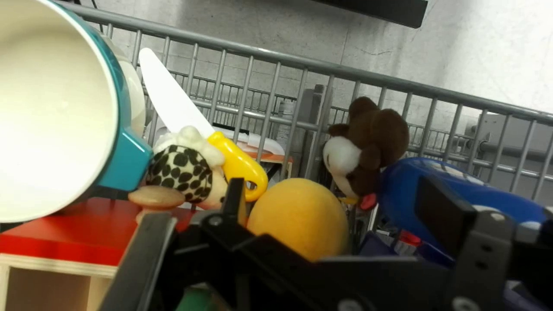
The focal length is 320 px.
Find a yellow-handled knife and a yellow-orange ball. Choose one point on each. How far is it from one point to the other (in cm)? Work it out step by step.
Yellow-handled knife: pixel (237, 160), depth ≈ 22.3 cm
Yellow-orange ball: pixel (298, 216), depth ≈ 19.5 cm
Difference in the image plane ≈ 5.3 cm
Depth difference = 22.3 - 19.5 = 2.8 cm
Distance = sqrt(difference in the image plane^2 + depth difference^2) = sqrt(5.3^2 + 2.8^2) = 6.0 cm
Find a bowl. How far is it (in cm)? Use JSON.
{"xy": [52, 108], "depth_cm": 20.6}
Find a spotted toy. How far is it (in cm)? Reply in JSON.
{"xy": [179, 172], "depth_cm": 20.7}
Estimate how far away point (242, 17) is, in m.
0.926
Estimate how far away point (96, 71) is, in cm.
19.2
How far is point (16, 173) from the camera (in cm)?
20.3
